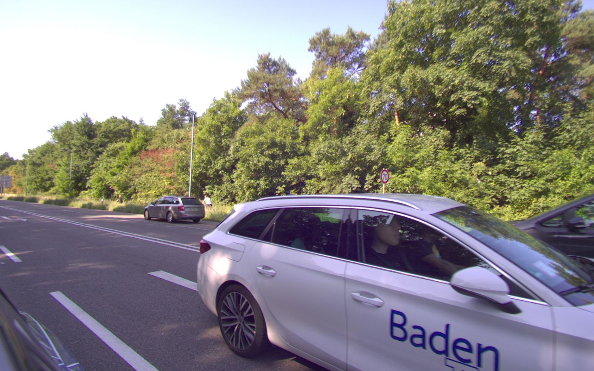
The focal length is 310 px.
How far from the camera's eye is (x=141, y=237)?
10100mm

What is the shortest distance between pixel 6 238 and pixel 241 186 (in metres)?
16.5

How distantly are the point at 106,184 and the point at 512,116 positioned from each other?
45.5 m

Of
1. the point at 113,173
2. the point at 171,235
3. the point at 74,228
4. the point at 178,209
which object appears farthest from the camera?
the point at 113,173

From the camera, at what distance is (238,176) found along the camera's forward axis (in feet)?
89.1

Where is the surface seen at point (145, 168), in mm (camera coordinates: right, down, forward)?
(-19113, -2041, 40061)

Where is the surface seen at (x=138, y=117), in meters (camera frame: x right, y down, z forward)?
(-36.80, -15.49, 73.86)

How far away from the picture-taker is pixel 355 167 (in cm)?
2117

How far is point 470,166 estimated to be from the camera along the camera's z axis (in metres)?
16.3

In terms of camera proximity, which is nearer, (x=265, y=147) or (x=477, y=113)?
(x=477, y=113)

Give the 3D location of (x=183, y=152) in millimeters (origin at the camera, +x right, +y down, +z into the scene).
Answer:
(-11165, -3194, 31763)

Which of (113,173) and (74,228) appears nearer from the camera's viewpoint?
(74,228)

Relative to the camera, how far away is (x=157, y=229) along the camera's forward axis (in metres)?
13.2

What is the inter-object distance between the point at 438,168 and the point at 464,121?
5.70 metres

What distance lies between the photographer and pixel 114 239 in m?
9.71

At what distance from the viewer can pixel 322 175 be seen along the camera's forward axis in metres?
21.4

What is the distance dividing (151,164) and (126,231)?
2900 cm

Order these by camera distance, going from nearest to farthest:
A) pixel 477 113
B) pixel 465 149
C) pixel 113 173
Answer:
pixel 465 149, pixel 477 113, pixel 113 173

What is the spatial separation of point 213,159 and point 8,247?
21401mm

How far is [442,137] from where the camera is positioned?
1691cm

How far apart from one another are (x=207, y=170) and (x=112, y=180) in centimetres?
1703

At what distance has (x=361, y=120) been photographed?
2189 cm

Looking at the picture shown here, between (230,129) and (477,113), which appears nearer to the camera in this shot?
(477,113)
